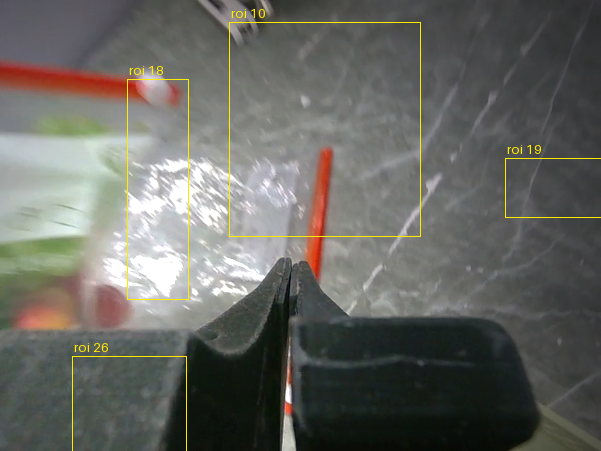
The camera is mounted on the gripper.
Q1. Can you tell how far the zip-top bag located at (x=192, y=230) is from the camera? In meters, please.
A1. 0.410

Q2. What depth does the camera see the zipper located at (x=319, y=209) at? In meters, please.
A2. 0.391

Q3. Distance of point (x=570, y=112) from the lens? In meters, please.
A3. 0.376

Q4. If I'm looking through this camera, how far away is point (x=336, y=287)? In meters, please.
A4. 0.362

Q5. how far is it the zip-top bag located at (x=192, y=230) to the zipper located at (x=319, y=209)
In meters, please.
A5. 0.143

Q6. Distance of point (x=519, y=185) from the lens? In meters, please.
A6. 0.361

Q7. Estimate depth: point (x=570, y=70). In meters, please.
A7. 0.390

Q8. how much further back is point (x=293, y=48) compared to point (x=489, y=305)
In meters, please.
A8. 0.134

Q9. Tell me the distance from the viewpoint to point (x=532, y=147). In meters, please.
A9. 0.371

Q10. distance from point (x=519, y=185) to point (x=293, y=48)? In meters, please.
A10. 0.311

